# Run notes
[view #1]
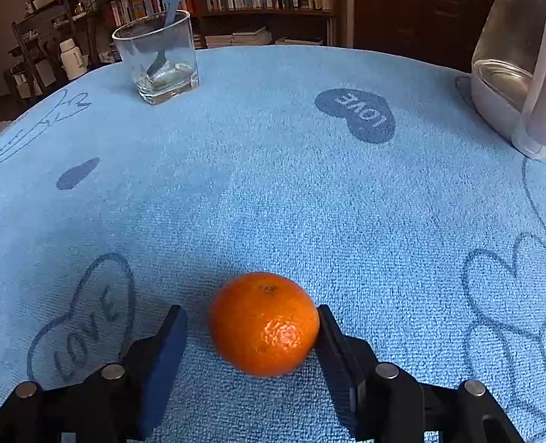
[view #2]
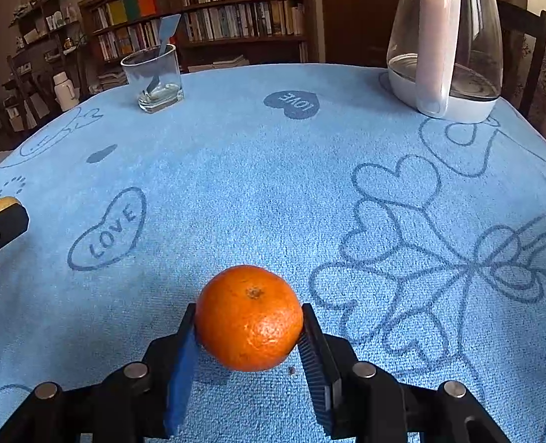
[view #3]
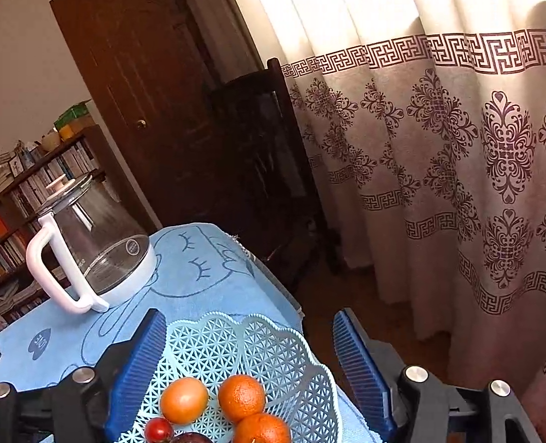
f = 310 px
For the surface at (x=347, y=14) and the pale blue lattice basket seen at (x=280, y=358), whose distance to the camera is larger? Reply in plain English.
The surface at (x=347, y=14), it's more distant.
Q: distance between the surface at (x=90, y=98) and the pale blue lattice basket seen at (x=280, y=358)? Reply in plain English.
Estimated: 79.8 inches.
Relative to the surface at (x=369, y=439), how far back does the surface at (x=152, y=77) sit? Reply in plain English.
Approximately 59.6 inches.
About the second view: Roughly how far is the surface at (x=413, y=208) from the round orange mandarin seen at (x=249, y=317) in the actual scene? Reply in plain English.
It comes to 6.1 inches.
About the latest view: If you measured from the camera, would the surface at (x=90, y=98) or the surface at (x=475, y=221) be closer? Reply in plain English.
The surface at (x=475, y=221) sits closer.
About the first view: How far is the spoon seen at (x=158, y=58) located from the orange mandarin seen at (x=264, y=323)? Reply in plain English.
Around 9.6 inches, point to point.
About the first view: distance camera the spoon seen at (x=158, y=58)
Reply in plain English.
Maybe 9.1 inches.
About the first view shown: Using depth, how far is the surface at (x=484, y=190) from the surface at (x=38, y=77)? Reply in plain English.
My estimate is 85.9 inches.
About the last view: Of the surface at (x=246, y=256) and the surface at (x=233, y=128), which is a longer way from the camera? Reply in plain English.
The surface at (x=233, y=128), by depth.
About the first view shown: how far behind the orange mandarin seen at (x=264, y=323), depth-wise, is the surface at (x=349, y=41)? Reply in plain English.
That's about 56.8 inches.
